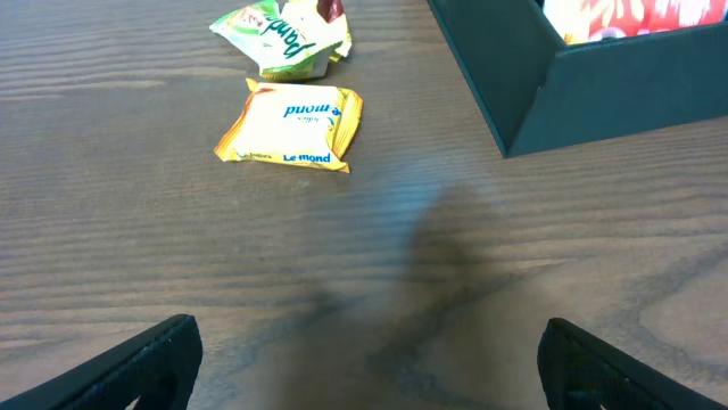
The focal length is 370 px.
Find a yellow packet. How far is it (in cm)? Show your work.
Pixel: (294, 126)
Edges: (238, 120), (354, 131)
Apparent size = sqrt((354 - 238)**2 + (131 - 120)**2) = 117 px
Physical size ~ 7.0 cm
Depth = focal length * physical size / apparent size = 370 * 7.0 / 117 = 22.1 cm
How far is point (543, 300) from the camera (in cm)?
18.5
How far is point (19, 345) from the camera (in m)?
0.182
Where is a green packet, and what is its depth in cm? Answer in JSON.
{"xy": [287, 40], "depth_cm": 23.8}
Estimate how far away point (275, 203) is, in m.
0.219
